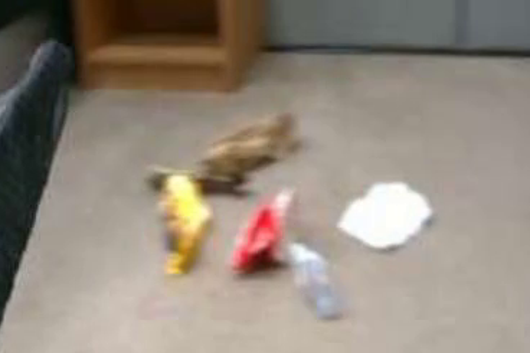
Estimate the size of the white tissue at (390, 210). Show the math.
Real size: about 12.7 cm
Opposite edges: (360, 241), (413, 188)
Size in pixels = sqrt((413 - 360)^2 + (241 - 188)^2) = 75 px
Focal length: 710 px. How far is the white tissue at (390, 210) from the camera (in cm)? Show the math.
Distance from the camera = focal length * real size / size in pixels = 710 * 12.7 / 75 = 120.2 cm
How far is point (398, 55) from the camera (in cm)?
191.3
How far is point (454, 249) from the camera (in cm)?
107.6
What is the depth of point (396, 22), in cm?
189.3
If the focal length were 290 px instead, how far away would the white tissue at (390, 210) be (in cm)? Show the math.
Distance from the camera = focal length * real size / size in pixels = 290 * 12.7 / 75 = 49.1 cm
